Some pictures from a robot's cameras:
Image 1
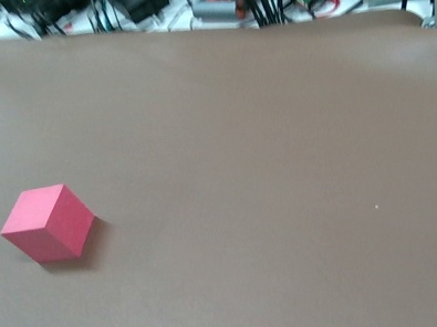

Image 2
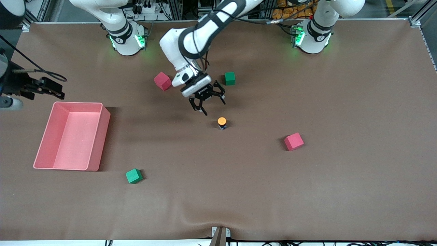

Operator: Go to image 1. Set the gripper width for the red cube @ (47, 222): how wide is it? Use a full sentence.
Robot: The red cube @ (47, 222) is approximately 8.5 centimetres in width.
